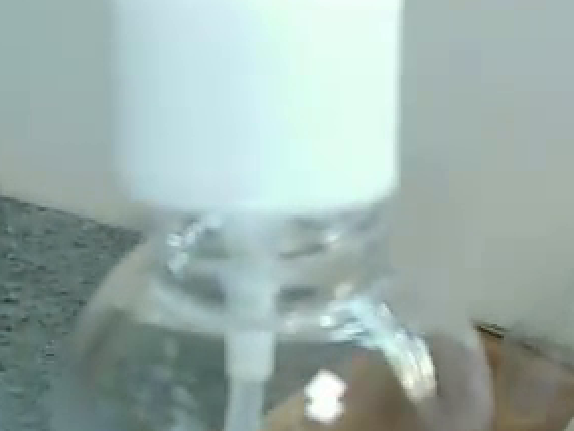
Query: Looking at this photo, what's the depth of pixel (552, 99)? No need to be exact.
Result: Its depth is about 0.26 meters.
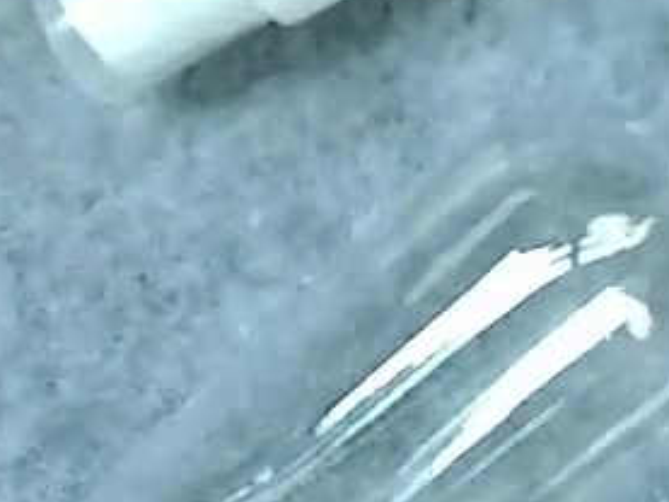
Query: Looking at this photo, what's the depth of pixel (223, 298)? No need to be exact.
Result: Its depth is about 0.15 meters.
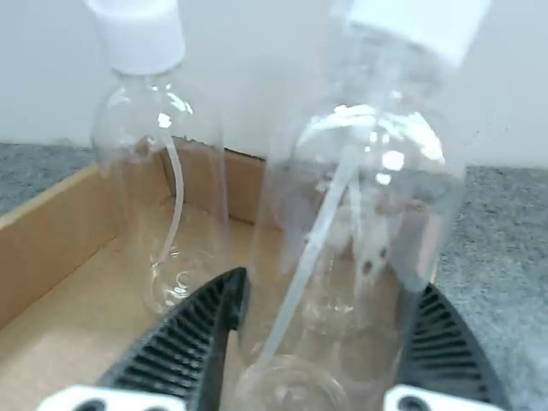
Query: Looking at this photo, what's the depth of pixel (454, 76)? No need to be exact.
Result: Its depth is about 0.23 meters.
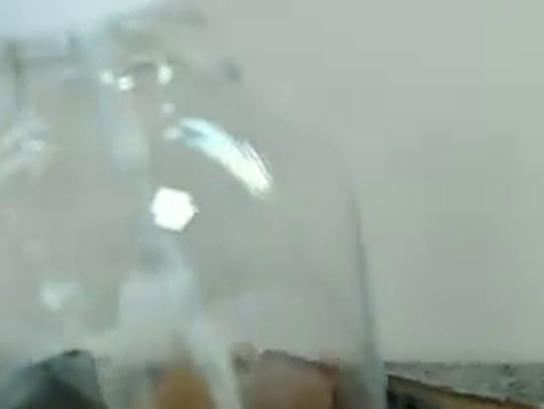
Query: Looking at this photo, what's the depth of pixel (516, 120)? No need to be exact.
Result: Its depth is about 0.21 meters.
